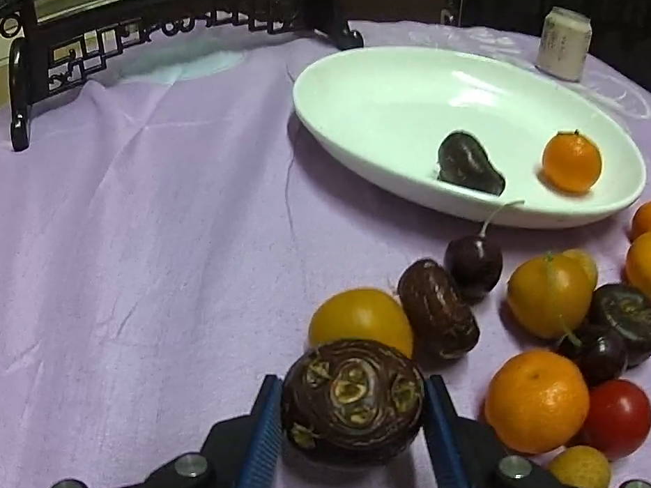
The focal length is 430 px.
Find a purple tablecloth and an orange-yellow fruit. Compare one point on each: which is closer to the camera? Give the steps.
Purple tablecloth: pixel (88, 280), depth ≈ 18.4 cm
Orange-yellow fruit: pixel (361, 317), depth ≈ 14.2 cm
Comparison: 14.2 < 18.4
Closer to the camera: orange-yellow fruit
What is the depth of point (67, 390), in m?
0.142
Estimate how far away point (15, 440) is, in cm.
12.2
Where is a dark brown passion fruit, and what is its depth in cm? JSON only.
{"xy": [353, 403], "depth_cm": 10.7}
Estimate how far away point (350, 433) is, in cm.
10.4
